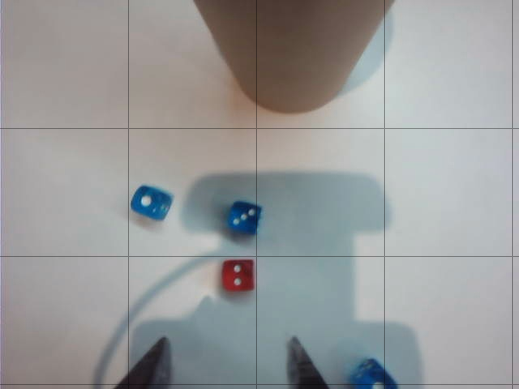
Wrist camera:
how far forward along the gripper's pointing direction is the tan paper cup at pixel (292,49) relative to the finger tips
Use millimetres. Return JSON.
{"estimate_mm": 48}
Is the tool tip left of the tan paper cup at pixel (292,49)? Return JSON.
{"estimate": true}
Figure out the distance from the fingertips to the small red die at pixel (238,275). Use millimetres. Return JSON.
{"estimate_mm": 45}
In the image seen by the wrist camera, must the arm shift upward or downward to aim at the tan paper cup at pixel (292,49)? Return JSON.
{"estimate": "up"}
